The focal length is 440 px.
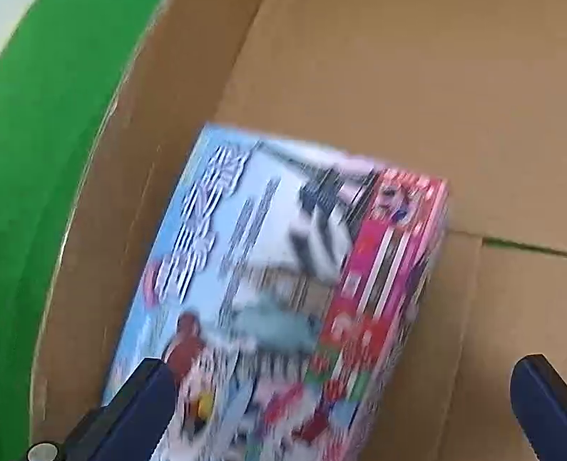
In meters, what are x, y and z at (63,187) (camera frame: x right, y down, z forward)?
(-0.203, -0.039, 0.365)

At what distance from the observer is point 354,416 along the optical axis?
15.6 centimetres

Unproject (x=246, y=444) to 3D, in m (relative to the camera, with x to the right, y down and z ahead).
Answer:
(-0.018, 0.091, 0.171)

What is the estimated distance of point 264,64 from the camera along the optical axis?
0.883ft

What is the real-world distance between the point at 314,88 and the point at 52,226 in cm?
26.3

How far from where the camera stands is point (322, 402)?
6.39 inches

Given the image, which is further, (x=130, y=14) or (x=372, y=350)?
(x=130, y=14)

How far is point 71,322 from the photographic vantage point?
20.3 cm

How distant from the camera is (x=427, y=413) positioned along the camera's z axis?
0.576 ft

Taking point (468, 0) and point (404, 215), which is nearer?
point (404, 215)

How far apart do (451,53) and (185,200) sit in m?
0.164

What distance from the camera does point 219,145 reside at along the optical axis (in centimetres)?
22.3

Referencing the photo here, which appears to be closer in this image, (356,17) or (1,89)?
(356,17)

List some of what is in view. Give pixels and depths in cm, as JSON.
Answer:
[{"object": "toy box", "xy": [282, 340], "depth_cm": 17.7}]

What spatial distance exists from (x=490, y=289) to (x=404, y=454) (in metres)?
0.085

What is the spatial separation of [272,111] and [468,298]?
0.503ft

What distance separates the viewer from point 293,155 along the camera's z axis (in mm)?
200

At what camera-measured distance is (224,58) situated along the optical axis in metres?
0.268
